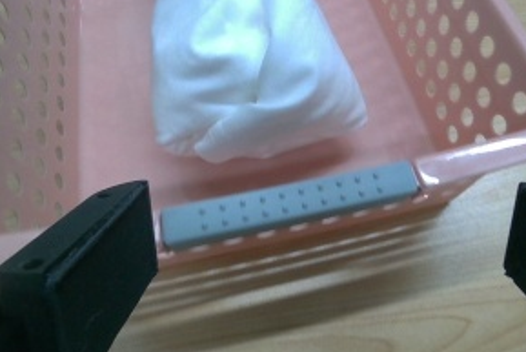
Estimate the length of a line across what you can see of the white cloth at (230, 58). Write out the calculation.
Actual size ≈ 8.2 cm
Endpoints: (153, 58), (343, 58)
Apparent size = 343 - 153 = 190 px
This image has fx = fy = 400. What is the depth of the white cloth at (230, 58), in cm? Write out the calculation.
Distance from the camera = focal length · actual size / apparent size = 400 · 8.2 / 190 = 17.3 cm
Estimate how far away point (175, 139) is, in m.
0.171
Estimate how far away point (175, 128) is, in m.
0.168
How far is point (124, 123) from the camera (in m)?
0.225
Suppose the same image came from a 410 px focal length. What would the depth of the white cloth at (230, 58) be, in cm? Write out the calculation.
Distance from the camera = focal length · actual size / apparent size = 410 · 8.2 / 190 = 17.7 cm
